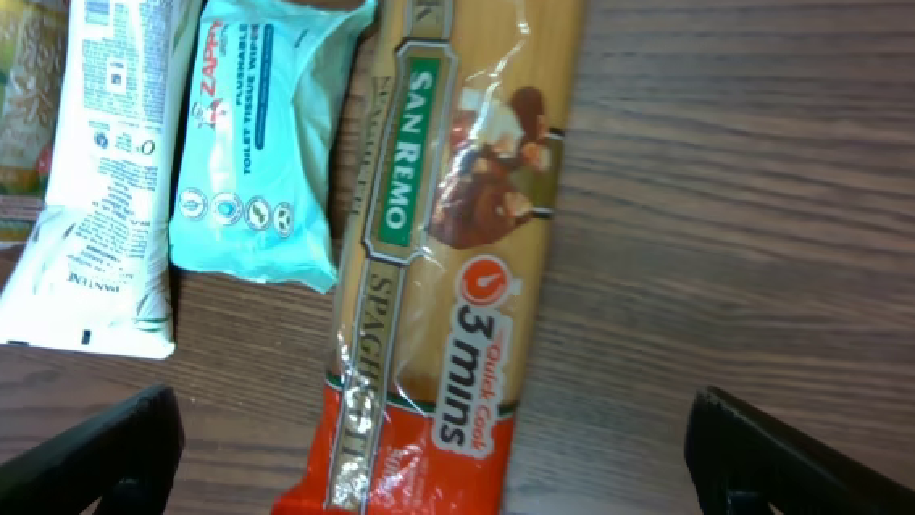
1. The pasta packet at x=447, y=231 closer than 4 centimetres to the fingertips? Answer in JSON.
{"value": false}
